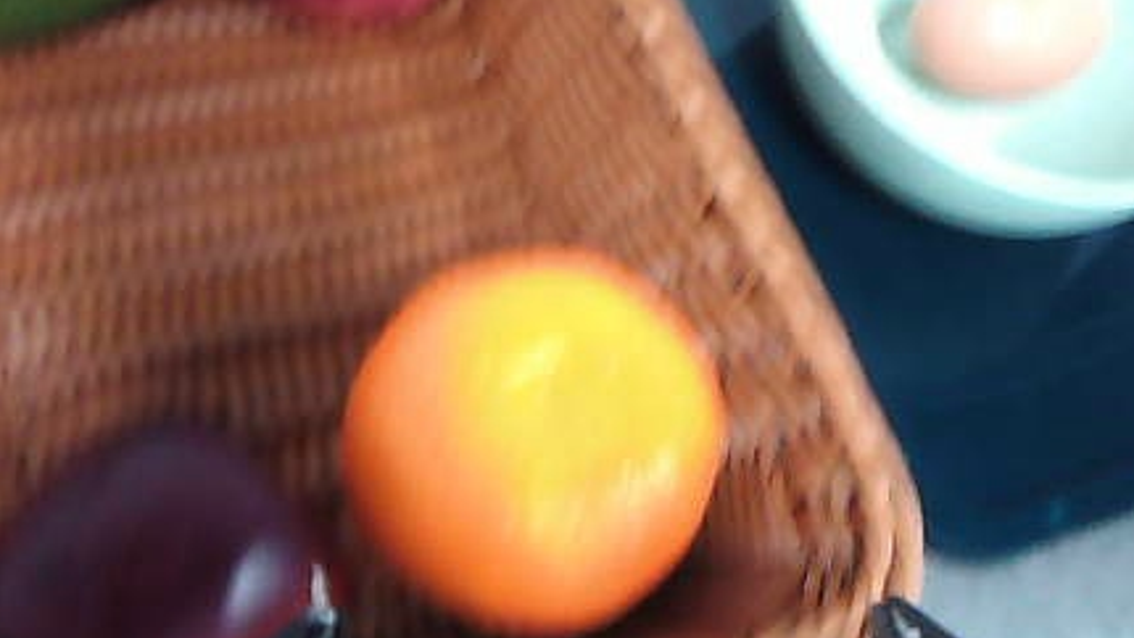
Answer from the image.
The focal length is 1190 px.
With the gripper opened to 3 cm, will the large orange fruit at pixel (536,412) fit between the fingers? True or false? false
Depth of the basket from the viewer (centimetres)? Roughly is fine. ~29 cm
